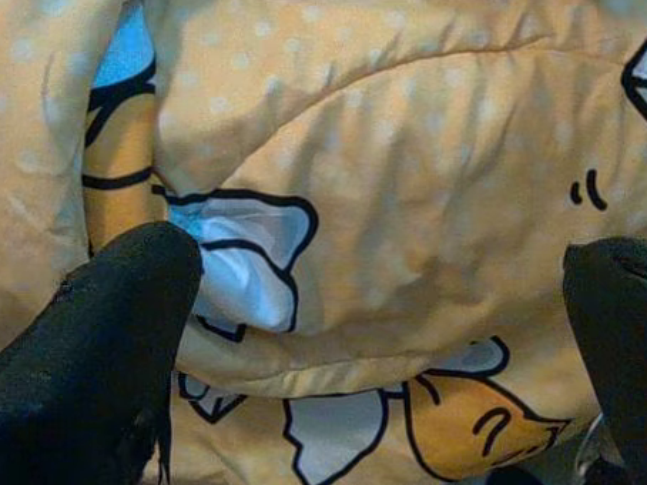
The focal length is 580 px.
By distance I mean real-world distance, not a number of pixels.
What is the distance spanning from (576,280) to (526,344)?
38.6 centimetres

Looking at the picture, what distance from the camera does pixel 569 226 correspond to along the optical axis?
0.34 m

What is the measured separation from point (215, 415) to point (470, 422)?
217mm

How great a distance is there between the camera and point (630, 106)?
314 mm

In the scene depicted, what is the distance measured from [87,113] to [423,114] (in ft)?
0.55

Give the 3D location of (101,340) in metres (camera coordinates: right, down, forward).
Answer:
(-0.026, 0.011, 0.069)

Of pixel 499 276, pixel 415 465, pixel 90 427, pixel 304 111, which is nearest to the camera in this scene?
pixel 90 427

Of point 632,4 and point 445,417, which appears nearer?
point 632,4

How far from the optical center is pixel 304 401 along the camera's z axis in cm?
50.4

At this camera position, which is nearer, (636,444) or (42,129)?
(636,444)

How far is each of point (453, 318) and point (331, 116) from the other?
177 mm

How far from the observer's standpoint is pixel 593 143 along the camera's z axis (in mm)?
317

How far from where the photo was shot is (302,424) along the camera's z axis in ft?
1.64

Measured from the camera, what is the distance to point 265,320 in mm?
354

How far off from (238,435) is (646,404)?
0.44m

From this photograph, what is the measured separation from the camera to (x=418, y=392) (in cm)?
52.6

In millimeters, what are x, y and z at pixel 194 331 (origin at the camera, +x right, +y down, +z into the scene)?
(-80, 55, 367)

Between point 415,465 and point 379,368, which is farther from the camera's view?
point 415,465

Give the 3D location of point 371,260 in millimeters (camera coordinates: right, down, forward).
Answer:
(28, 10, 339)

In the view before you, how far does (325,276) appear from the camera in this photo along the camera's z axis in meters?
0.34

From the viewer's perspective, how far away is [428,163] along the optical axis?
12.17 inches

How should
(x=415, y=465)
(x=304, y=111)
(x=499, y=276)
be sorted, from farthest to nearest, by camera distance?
(x=415, y=465)
(x=499, y=276)
(x=304, y=111)

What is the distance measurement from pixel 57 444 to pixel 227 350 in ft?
1.07
